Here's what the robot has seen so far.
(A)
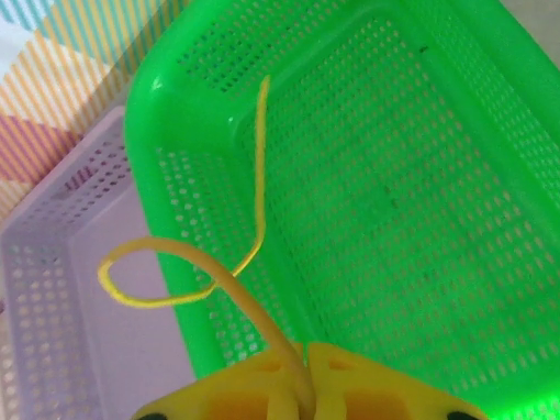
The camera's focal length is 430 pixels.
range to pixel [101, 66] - 379 mm.
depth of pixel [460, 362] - 282 mm.
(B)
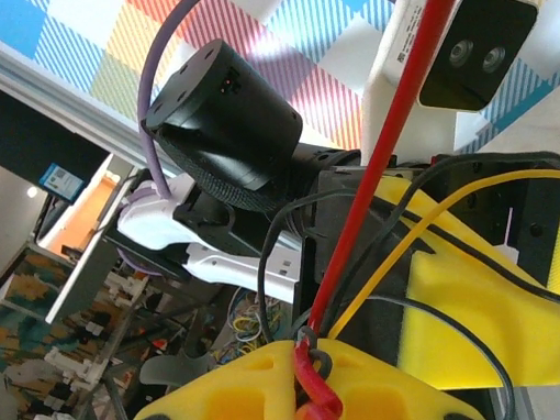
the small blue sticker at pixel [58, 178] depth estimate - 843 mm.
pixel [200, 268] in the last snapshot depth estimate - 488 mm.
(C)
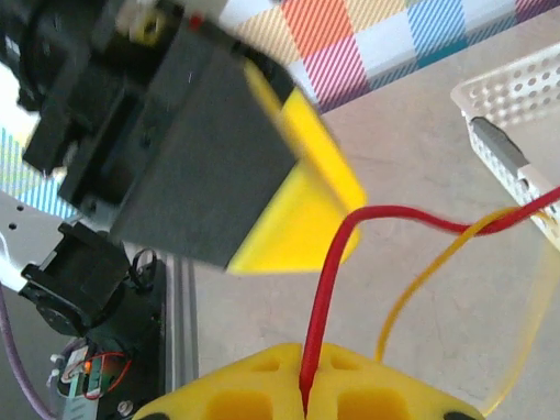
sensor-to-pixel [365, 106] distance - 632 mm.
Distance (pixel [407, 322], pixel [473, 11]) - 538 mm.
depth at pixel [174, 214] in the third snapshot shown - 115 mm.
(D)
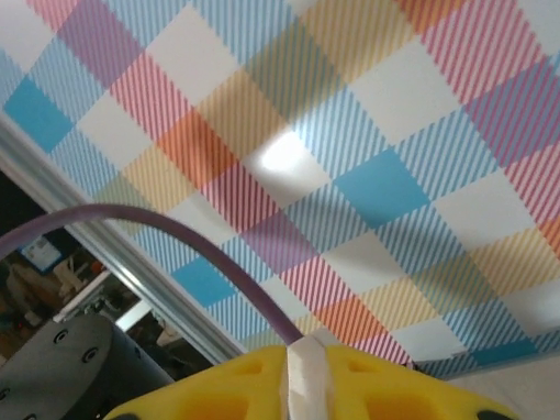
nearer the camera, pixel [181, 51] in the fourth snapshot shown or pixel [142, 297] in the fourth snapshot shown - Pixel [181, 51] in the fourth snapshot shown.
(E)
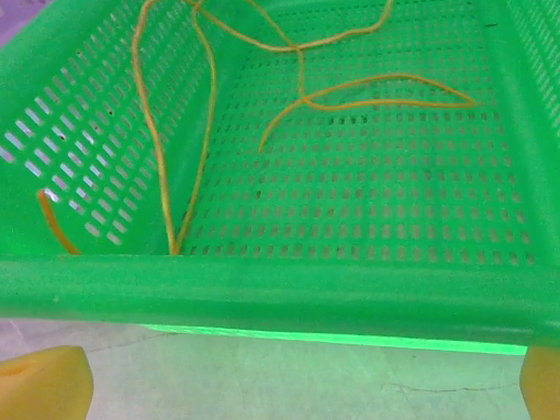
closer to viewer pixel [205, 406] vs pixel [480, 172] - Pixel [205, 406].
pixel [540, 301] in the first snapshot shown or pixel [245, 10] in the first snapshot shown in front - Pixel [540, 301] in the first snapshot shown.
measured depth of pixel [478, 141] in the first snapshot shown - 288 mm.
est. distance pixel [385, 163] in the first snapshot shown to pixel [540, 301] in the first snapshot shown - 139 mm.
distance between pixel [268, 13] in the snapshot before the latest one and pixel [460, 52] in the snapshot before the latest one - 201 mm.
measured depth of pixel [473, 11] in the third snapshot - 659 mm.
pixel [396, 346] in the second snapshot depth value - 105 mm.
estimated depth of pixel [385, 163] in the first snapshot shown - 325 mm.
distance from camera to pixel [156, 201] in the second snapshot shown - 397 mm.
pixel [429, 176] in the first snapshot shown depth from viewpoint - 305 mm.
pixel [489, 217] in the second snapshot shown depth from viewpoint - 185 mm.
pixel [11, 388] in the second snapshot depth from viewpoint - 3575 mm.
